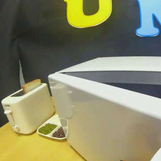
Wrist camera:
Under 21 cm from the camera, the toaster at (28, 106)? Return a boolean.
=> false
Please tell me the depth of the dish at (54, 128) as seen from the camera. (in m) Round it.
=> Roughly 0.50 m.
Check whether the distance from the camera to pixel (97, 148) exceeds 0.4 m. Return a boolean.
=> false
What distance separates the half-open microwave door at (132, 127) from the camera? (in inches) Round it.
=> 5 in or so.
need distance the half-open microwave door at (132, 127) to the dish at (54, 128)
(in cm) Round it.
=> Around 42 cm, point to point.
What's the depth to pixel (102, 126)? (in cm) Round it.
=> It's 18 cm away.
